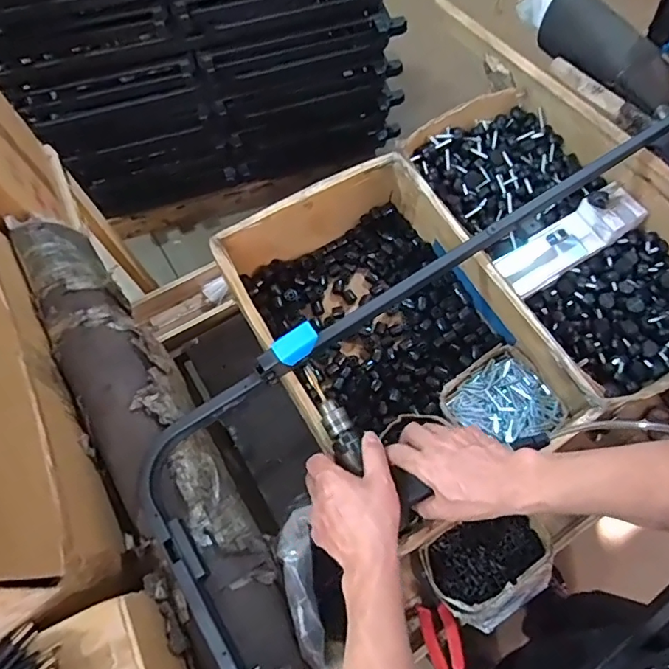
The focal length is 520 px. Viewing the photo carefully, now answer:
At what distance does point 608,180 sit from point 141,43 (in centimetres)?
111.5

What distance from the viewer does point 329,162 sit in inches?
68.35

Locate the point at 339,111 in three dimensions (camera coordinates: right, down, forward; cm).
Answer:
(2.5, -69.3, 159.0)

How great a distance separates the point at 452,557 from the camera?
733 millimetres

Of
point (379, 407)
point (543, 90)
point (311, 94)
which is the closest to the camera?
point (379, 407)

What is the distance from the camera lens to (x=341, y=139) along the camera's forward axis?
5.513ft

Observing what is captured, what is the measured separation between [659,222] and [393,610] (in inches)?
29.76

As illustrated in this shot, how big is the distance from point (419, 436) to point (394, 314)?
345mm

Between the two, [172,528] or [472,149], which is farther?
[472,149]

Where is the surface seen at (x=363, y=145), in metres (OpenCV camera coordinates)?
(0.105, -0.626, 1.693)

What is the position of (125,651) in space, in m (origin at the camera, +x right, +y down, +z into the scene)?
(-0.195, 0.303, 0.522)

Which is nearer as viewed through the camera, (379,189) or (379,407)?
(379,407)

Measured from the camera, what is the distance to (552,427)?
28.72 inches

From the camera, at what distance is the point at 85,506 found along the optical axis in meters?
0.629

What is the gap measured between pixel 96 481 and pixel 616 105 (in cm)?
105.4

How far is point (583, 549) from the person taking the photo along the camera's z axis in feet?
4.077

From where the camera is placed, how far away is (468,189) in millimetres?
934

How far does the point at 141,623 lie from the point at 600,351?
27.72 inches

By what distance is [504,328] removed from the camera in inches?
31.57

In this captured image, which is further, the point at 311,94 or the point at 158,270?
the point at 158,270

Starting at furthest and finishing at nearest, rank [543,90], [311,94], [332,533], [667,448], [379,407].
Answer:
[311,94] > [543,90] > [379,407] > [332,533] > [667,448]

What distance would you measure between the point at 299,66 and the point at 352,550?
4.422ft

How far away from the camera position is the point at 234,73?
1430 mm
